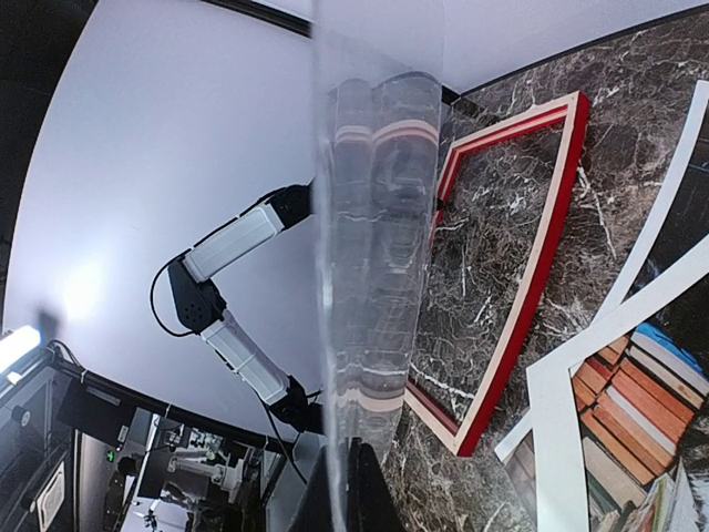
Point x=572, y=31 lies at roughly 0.388 meters from the camera.
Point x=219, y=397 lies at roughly 0.913 meters from the camera.
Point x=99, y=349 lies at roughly 0.837 meters from the camera.
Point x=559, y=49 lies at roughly 0.438 meters from the camera.
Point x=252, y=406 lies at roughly 0.931 meters from the camera.
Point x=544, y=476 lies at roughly 0.253 meters from the camera.
